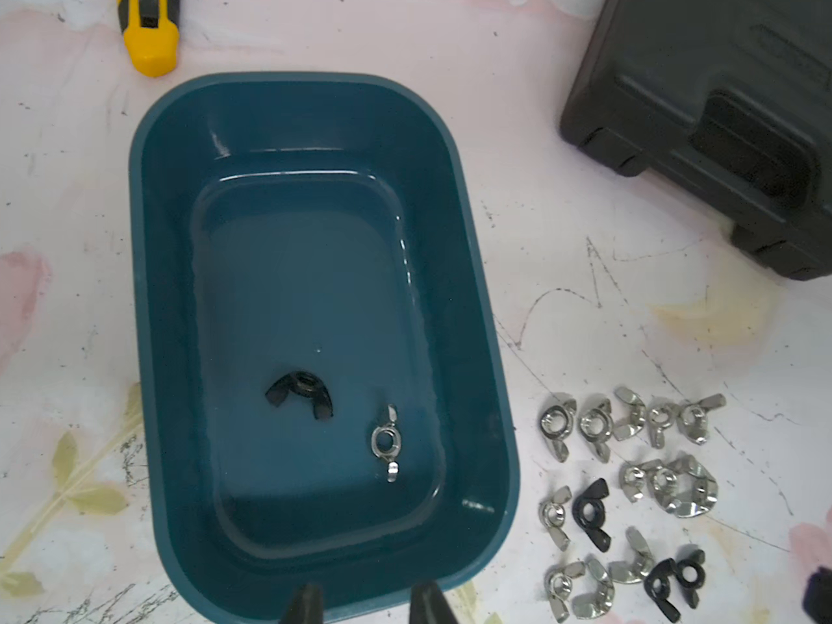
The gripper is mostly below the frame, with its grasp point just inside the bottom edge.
The Euclidean distance from the gripper fingertips to the yellow utility knife at (138, 23) is 33 centimeters.
The gripper is lined up with the black case at (745, 87) once it moves 25 centimeters right and 11 centimeters up.
